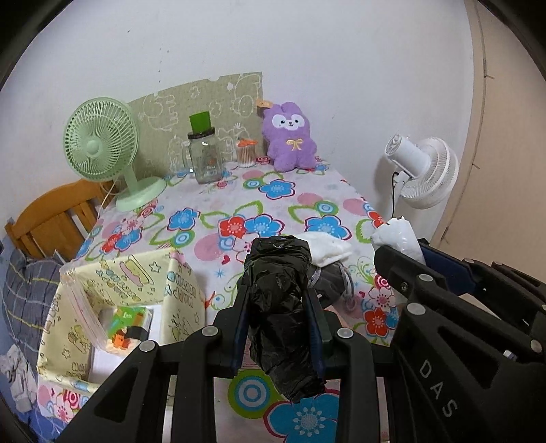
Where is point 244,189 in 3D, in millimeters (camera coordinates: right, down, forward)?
(-72, -117, 489)

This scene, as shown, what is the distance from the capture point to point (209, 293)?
0.276 meters

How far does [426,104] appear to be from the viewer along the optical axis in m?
0.586

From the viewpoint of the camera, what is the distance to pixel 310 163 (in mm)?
543

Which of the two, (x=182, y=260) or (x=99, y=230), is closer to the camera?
(x=182, y=260)

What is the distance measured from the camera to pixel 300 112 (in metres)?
0.541

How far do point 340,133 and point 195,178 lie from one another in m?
0.510

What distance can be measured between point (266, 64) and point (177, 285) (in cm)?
62.6

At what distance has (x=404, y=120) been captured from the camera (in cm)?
63.7

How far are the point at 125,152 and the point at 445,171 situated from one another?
2.935ft

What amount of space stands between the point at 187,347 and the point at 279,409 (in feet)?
0.556

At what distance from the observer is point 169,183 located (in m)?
0.568

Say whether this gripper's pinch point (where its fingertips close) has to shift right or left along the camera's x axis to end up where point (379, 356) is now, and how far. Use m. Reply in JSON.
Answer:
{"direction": "right", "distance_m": 0.039}

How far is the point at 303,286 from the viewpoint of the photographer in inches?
4.46

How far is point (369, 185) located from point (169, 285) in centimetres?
86.2

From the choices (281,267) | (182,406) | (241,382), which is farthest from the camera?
(241,382)

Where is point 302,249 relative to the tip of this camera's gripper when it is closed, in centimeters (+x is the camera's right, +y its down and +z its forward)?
(1.8, -2.8, 0.5)

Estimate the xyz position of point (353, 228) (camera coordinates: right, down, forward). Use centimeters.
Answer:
(14.2, -1.8, 36.1)

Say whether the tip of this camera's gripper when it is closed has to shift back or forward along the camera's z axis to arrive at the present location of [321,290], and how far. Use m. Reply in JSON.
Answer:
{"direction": "forward", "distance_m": 0.113}

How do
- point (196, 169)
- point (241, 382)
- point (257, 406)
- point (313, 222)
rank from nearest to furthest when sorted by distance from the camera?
point (257, 406) < point (241, 382) < point (313, 222) < point (196, 169)

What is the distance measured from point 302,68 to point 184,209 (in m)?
0.541

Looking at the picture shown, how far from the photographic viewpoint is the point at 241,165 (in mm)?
595

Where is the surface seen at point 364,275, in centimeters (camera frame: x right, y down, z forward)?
(12.9, 5.4, 28.1)

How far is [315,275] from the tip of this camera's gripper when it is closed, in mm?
126

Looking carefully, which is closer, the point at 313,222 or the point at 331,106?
the point at 313,222

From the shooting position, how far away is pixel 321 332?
7.5 cm

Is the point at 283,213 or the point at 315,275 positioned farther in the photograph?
the point at 283,213
